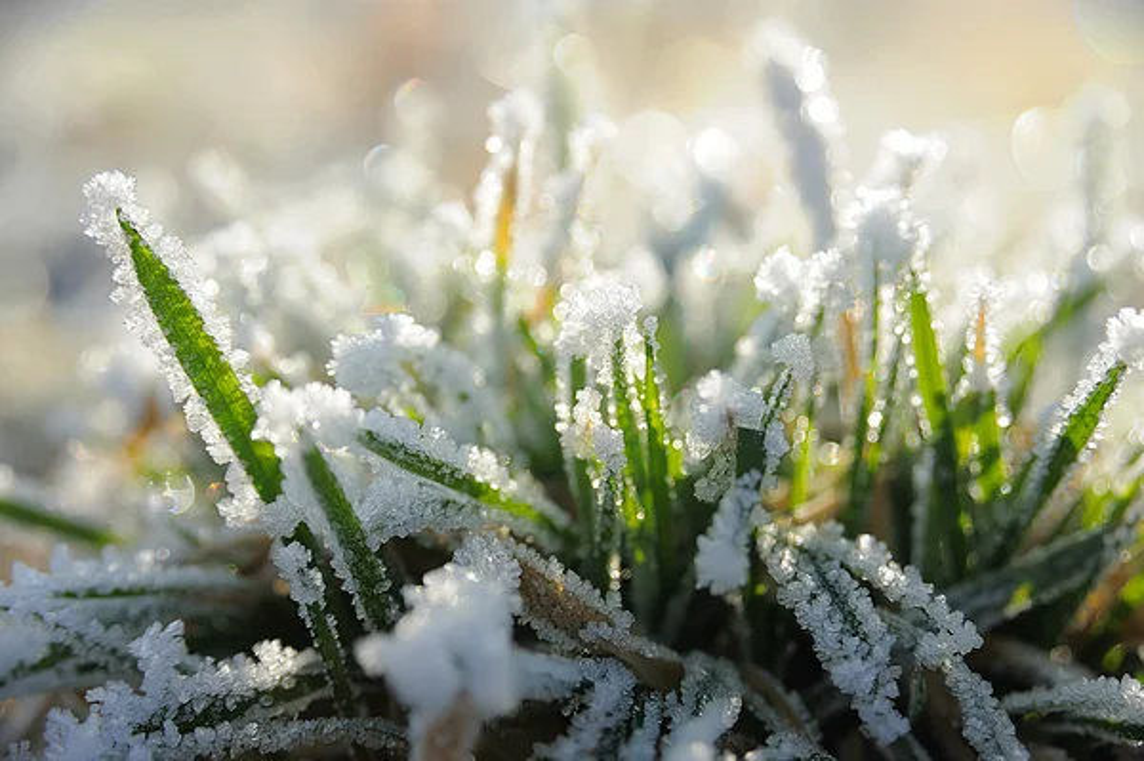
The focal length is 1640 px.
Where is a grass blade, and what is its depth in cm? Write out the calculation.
Position in the image: (227, 416)
Endpoints: (121, 210), (349, 706)
Size in pixels = √((349 − 121)² + (706 − 210)²) = 546 px
True size ≈ 3.9 cm
Depth = focal length × true size / size in pixels = 1640 × 3.9 / 546 = 11.7 cm
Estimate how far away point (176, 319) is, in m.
0.116
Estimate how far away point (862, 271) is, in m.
0.127
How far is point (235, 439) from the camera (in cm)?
11.8
